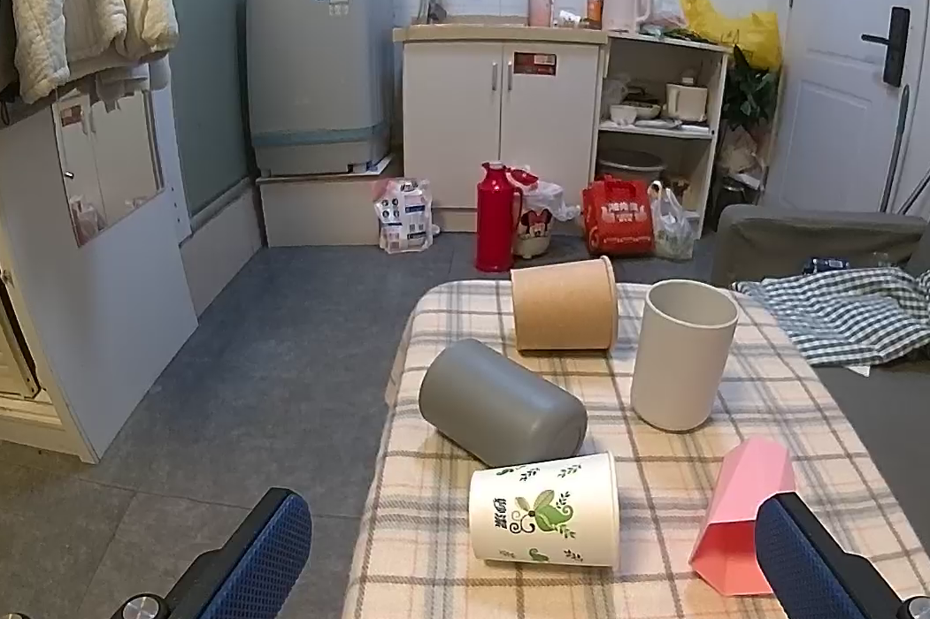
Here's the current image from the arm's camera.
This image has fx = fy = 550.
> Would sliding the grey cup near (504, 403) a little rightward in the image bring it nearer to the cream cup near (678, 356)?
yes
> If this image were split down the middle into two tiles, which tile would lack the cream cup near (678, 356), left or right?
left
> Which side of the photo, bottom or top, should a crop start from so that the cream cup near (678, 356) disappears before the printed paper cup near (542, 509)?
top
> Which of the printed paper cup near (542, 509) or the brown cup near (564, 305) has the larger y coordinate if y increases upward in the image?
the brown cup
